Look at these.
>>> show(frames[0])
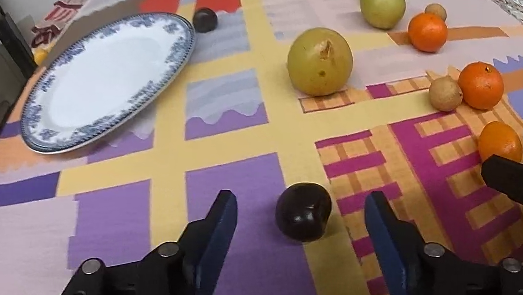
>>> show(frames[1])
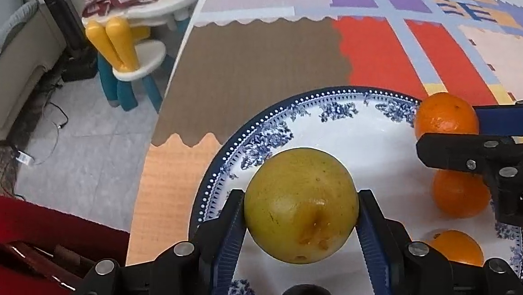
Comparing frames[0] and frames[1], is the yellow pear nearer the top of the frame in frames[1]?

No

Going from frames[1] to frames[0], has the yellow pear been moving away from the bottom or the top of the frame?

The bottom

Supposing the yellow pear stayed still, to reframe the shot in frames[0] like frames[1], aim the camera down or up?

Up

